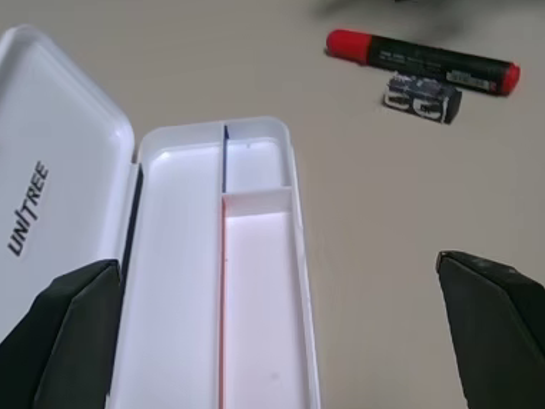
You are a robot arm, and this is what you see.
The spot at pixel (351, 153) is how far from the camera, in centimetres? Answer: 33.1 cm
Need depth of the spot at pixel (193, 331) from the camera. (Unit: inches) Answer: 9.7 in
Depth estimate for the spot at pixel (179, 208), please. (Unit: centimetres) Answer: 30.5 cm
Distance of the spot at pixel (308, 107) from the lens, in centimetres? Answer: 36.6 cm
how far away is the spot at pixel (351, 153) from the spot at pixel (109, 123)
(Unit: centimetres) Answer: 13.9 cm
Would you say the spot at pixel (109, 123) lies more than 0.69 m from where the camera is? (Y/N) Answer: N
